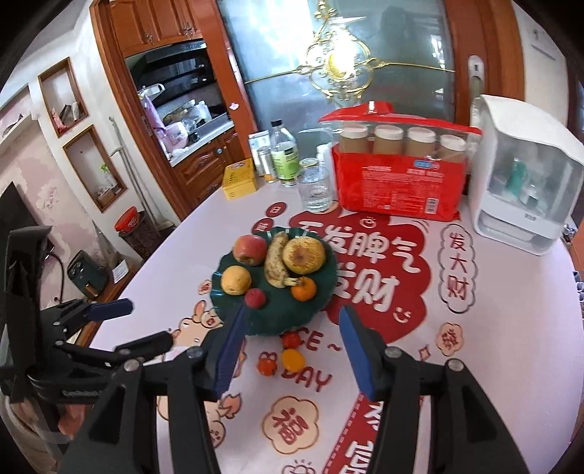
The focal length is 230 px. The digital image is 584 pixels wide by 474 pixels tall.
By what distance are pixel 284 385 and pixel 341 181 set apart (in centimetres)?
40.3

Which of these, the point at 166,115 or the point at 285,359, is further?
the point at 166,115

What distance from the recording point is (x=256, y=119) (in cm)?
63.6

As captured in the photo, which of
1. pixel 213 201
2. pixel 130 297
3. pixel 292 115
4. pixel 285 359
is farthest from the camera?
pixel 213 201

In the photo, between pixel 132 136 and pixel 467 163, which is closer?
pixel 467 163

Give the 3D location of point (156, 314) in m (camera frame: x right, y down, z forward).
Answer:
(-0.309, 0.144, 0.421)

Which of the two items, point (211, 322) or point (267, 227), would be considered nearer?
point (211, 322)

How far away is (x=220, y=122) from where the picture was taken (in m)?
1.505

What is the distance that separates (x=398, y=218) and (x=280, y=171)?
34.8 centimetres

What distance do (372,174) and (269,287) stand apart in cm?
29.5

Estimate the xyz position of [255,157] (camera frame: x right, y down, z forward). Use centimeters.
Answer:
(-12.3, -30.7, 68.1)

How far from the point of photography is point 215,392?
0.212 ft

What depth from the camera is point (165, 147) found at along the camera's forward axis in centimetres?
117.4

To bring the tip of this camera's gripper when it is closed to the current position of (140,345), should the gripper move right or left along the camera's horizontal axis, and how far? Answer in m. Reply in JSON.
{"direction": "left", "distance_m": 0.114}

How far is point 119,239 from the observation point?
130.7 cm

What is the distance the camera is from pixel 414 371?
6.4 cm

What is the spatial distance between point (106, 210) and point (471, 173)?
6.327 feet

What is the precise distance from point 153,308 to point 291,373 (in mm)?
358

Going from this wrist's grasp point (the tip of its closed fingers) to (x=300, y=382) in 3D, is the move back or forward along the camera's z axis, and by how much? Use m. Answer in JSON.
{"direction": "forward", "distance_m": 0.153}

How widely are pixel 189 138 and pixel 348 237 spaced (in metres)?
1.432

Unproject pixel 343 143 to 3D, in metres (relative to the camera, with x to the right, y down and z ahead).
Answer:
(0.098, -0.208, 0.389)

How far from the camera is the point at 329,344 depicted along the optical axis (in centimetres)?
31.4

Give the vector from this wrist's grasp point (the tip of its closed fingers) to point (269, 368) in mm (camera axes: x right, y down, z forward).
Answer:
(-35, 131, 157)

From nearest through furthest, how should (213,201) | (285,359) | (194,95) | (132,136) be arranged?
(285,359) → (213,201) → (132,136) → (194,95)

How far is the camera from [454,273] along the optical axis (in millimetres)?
331

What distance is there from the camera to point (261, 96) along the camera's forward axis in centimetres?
57.4

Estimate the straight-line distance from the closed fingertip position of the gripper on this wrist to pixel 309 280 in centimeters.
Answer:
23.0
